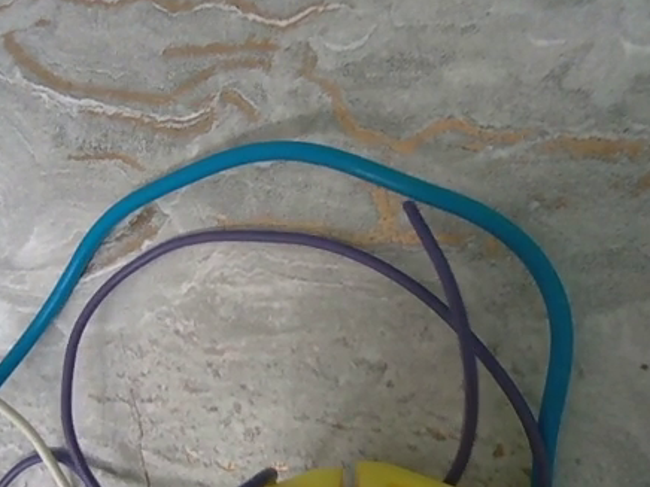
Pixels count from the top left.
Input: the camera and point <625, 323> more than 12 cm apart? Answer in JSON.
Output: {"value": false}
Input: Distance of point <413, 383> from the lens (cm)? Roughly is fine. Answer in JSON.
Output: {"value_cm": 9}
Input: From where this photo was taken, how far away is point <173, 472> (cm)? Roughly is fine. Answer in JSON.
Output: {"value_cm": 11}
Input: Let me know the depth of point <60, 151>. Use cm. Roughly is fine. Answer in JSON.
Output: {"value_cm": 12}
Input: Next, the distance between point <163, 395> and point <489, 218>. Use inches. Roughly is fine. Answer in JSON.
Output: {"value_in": 3}
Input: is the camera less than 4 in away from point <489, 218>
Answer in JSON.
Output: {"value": true}
